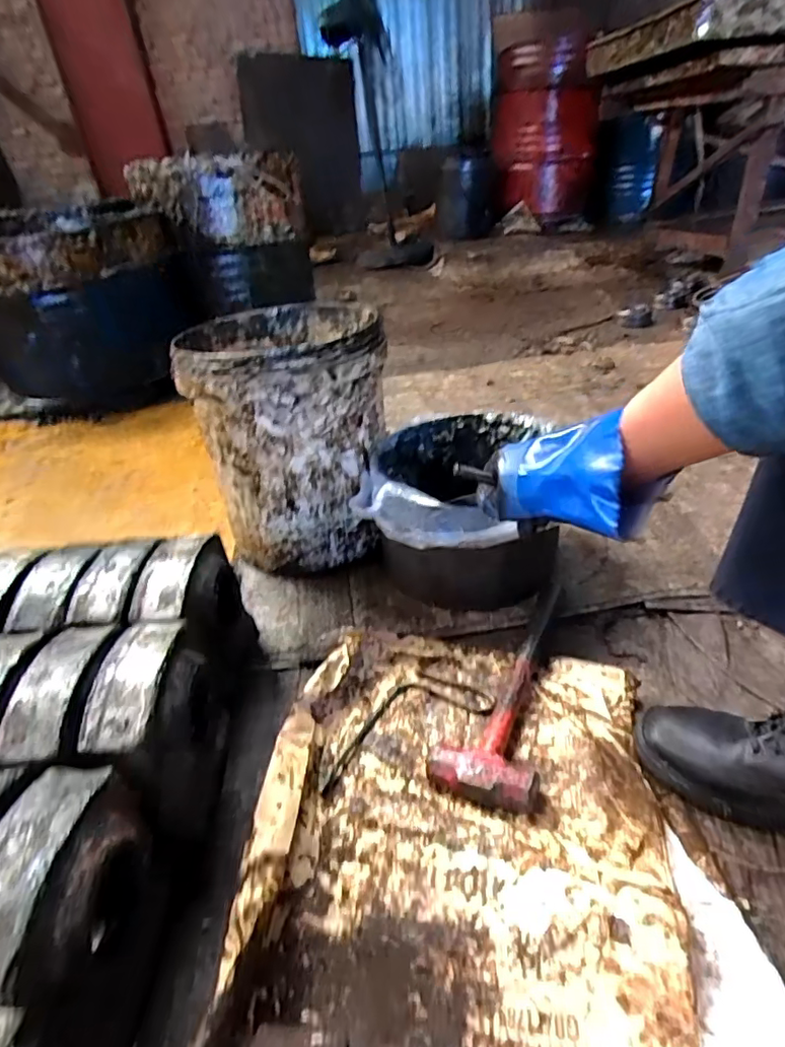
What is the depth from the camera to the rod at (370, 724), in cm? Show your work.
Opposite edges: (319, 788), (491, 699)
Real span across the line of sight ≈ 23.1 cm
Span in pixels = √((491 − 319)² + (788 − 699)²) = 194 px
Focal length ≈ 580 px
Depth = focal length × real span ÷ span in pixels = 580 × 23.1 ÷ 194 = 69.1 cm
